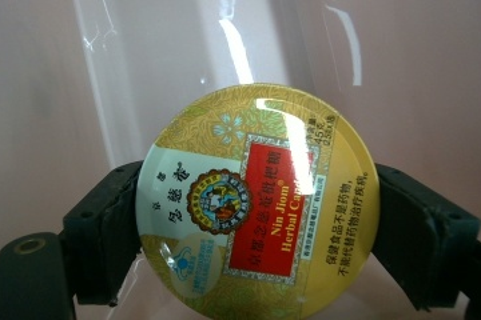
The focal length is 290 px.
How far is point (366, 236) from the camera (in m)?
0.080
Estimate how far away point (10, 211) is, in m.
0.180
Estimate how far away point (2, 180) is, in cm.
18.0
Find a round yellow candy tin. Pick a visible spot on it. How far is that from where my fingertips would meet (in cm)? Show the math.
Where the fingertips would meet: pixel (249, 176), depth ~ 11.2 cm
Round yellow candy tin: pixel (257, 194), depth ~ 7.9 cm
Ahead = object depth - fingertip depth = 7.9 - 11.2 = -3.3 cm
Right of the fingertips ~ 0.0 cm
Down from the fingertips ~ 0.3 cm
Distance = sqrt(ahead**2 + right**2 + down**2) = sqrt((-3.3)**2 + 0.0**2 + 0.3**2) = 3.3 cm
